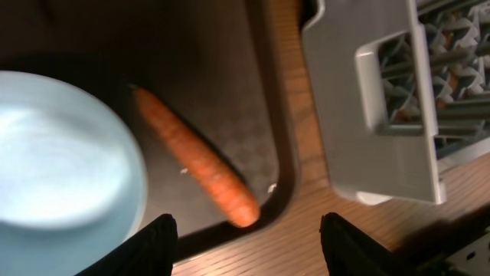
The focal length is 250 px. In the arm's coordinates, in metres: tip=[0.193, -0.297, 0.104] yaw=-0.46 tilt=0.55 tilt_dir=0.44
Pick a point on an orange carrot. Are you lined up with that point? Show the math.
Orange carrot: at (194, 165)
Where the gripper would land: (201, 181)
Offset right in the image ≈ -0.004 m
Offset up in the image ≈ 0.011 m
Image right, in the arm's axes = (cos(yaw), sin(yaw)) = (cos(-0.46), sin(-0.46)) = (0.896, -0.444)
Image up, in the arm's axes = (-sin(yaw), cos(yaw)) = (0.444, 0.896)
Move = offset right × image right + offset up × image up = -0.004 × (0.896, -0.444) + 0.011 × (0.444, 0.896) = (0.001, 0.012) m
Goal = tip + move = (0.193, -0.297) + (0.001, 0.012) = (0.194, -0.285) m
Distance to move = √(0.001² + 0.012²) = 0.012 m
Lined up (within 0.02 m)? 0.012 < 0.02, so yes
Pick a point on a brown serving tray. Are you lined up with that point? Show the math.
Brown serving tray: at (267, 115)
Where the gripper would land: (201, 181)
Offset right in the image ≈ 0.061 m
Offset up in the image ≈ 0.050 m
Image right, in the arm's axes = (cos(yaw), sin(yaw)) = (cos(-0.46), sin(-0.46)) = (0.896, -0.444)
Image up, in the arm's axes = (-sin(yaw), cos(yaw)) = (0.444, 0.896)
Move = offset right × image right + offset up × image up = 0.061 × (0.896, -0.444) + 0.050 × (0.444, 0.896) = (0.077, 0.018) m
Goal = tip + move = (0.193, -0.297) + (0.077, 0.018) = (0.270, -0.279) m
Distance to move = √(0.077² + 0.018²) = 0.079 m
Lined up (within 0.02 m)? 0.079 ≥ 0.02, so no
